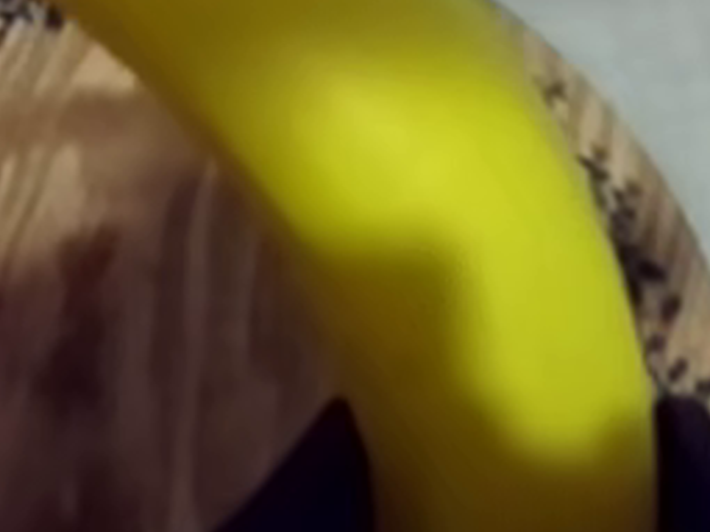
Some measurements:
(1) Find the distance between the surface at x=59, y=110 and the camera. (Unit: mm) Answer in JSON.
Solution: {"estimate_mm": 229}
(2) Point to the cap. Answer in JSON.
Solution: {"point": null}
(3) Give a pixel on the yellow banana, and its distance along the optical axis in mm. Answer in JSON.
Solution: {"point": [396, 238], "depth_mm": 106}
